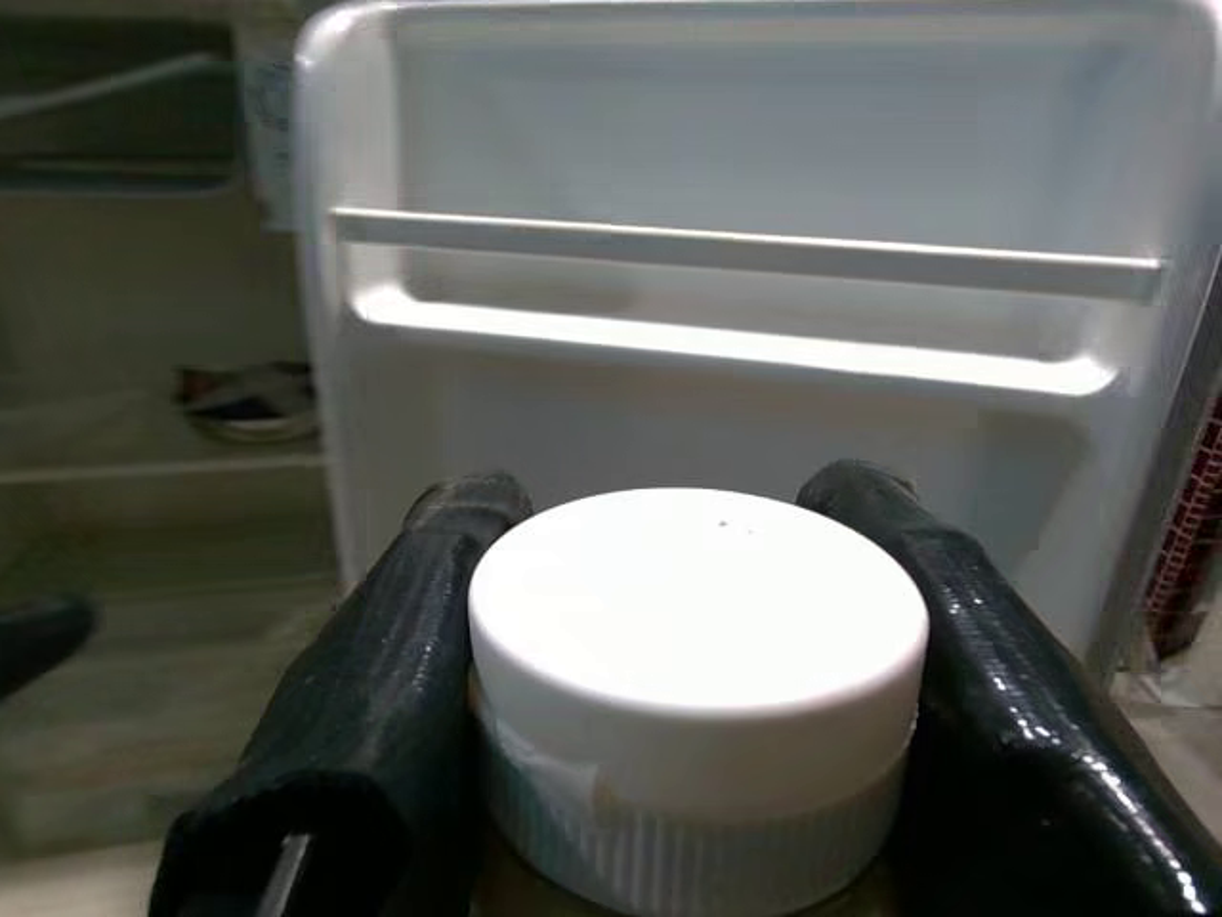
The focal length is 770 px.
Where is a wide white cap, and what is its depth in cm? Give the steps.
Position in the image: (699, 633)
Opposite edges: (476, 702), (917, 702)
Apparent size = 917 - 476 = 441 px
True size ≈ 3.5 cm
Depth = focal length × true size / apparent size = 770 × 3.5 / 441 = 6.1 cm
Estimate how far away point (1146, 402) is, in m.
0.269
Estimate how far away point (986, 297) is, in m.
0.301
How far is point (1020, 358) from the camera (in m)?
0.303
